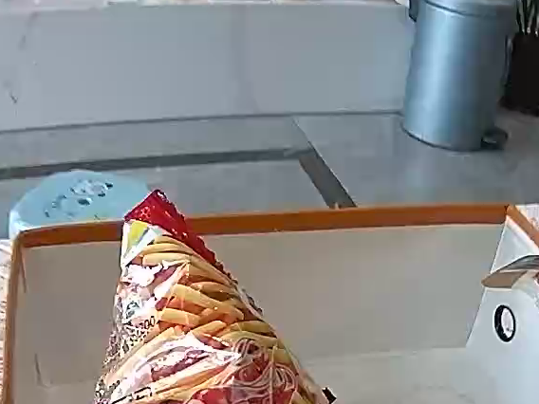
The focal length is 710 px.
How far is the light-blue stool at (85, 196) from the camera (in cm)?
113.7
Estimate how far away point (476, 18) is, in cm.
146.9
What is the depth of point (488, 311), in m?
0.431
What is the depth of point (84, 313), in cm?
38.9
